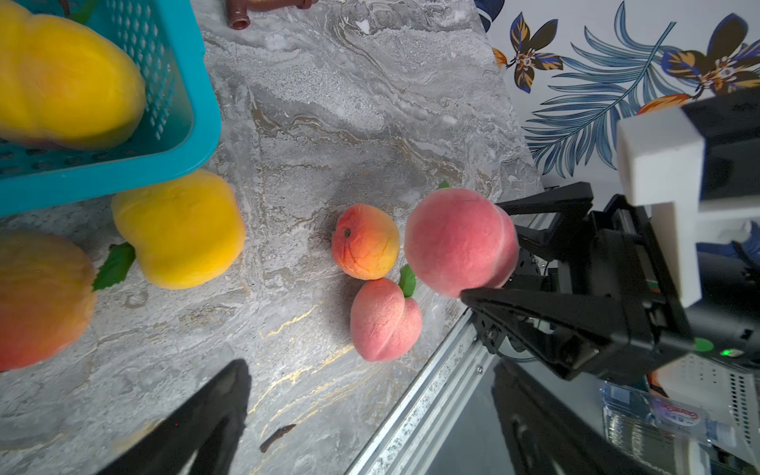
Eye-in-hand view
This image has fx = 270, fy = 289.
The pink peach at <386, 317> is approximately 7.0 centimeters in width.
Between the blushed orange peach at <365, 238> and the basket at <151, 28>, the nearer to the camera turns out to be the basket.
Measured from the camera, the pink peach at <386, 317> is 24.7 centimeters away.
